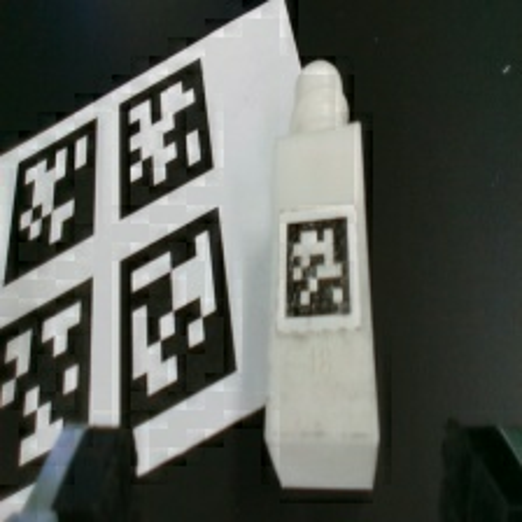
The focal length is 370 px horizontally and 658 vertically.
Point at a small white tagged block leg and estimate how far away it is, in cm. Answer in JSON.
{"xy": [322, 429], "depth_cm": 9.7}
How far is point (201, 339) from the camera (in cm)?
14.8
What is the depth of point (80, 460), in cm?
7.4
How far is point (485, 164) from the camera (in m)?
0.147
